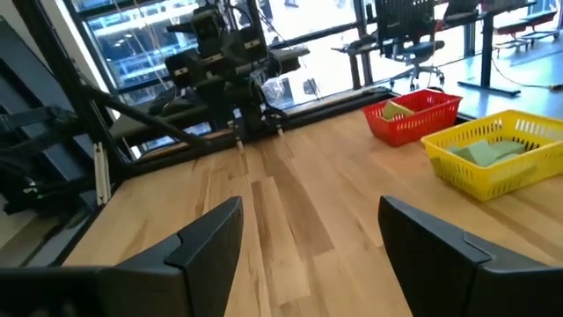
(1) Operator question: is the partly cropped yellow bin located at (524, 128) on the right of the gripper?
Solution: yes
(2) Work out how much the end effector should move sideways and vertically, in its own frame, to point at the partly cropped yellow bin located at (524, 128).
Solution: 32.7 cm to the right / 4.3 cm down
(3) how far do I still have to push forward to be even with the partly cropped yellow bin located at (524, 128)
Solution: 29.7 cm
